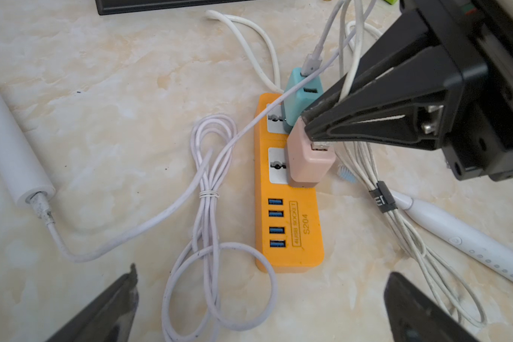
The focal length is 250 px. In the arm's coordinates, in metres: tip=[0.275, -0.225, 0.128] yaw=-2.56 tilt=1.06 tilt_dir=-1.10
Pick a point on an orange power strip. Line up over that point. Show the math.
Orange power strip: pixel (289, 233)
Going straight down, the gripper lands at: (234, 305)
Offset right in the image ≈ 0.037 m
Offset up in the image ≈ 0.043 m
Image right, in the arm's axes = (cos(yaw), sin(yaw)) = (cos(-2.56), sin(-2.56)) = (-0.836, -0.549)
Image up, in the arm's axes = (-sin(yaw), cos(yaw)) = (0.549, -0.836)
Move = offset right × image right + offset up × image up = 0.037 × (-0.836, -0.549) + 0.043 × (0.549, -0.836) = (-0.007, -0.056) m
Target = tip + move = (0.275, -0.225) + (-0.007, -0.056) = (0.268, -0.281) m
Distance to move = √((-0.007)² + (-0.056)²) = 0.056 m
Lined up before moving (within 0.02 m)? 0.056 ≥ 0.02, so no
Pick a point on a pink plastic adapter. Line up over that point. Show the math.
Pink plastic adapter: pixel (308, 159)
Going straight down, the gripper lands at: (234, 305)
Offset right in the image ≈ 0.042 m
Offset up in the image ≈ 0.081 m
Image right, in the arm's axes = (cos(yaw), sin(yaw)) = (cos(-2.56), sin(-2.56)) = (-0.836, -0.549)
Image up, in the arm's axes = (-sin(yaw), cos(yaw)) = (0.549, -0.836)
Move = offset right × image right + offset up × image up = 0.042 × (-0.836, -0.549) + 0.081 × (0.549, -0.836) = (0.009, -0.091) m
Target = tip + move = (0.275, -0.225) + (0.009, -0.091) = (0.284, -0.316) m
Distance to move = √(0.009² + (-0.091)²) = 0.091 m
Lined up before moving (within 0.02 m)? 0.091 ≥ 0.02, so no
